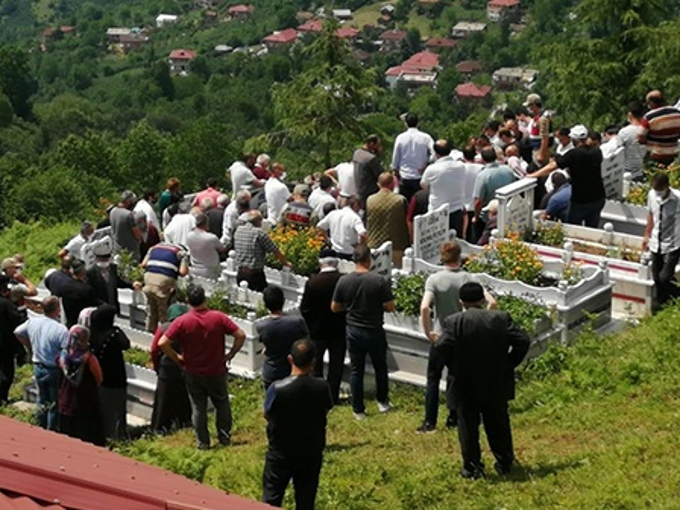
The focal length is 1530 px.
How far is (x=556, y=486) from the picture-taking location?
11272 millimetres

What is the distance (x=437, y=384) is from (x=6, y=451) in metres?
7.53

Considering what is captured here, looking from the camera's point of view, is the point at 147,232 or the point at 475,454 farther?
the point at 147,232

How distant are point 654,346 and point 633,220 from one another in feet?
12.4

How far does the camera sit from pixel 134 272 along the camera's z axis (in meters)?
17.7

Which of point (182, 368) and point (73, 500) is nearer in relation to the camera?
point (73, 500)

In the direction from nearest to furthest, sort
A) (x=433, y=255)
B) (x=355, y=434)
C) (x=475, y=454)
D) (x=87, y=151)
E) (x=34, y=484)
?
(x=34, y=484)
(x=475, y=454)
(x=355, y=434)
(x=433, y=255)
(x=87, y=151)

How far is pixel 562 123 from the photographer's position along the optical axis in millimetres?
31733

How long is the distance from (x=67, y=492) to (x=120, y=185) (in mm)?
62424

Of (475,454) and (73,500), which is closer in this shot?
(73,500)

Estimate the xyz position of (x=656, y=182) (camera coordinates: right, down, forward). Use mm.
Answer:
(3221, -734, 15528)

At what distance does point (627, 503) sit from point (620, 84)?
20579mm

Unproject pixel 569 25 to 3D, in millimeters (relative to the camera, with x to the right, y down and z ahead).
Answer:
(5639, -5639, 37441)

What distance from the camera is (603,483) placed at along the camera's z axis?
439 inches

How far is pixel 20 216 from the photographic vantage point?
4238 cm

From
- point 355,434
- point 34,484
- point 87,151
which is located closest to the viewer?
point 34,484

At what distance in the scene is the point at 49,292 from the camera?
16614 millimetres

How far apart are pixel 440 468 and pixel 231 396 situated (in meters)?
3.79

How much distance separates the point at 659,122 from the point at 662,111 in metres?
0.15

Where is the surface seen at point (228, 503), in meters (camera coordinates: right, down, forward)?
(-0.48, 1.06, 6.55)

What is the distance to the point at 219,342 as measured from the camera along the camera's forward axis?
1285 cm

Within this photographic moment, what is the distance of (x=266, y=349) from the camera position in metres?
12.7

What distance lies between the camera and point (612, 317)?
16.2 metres
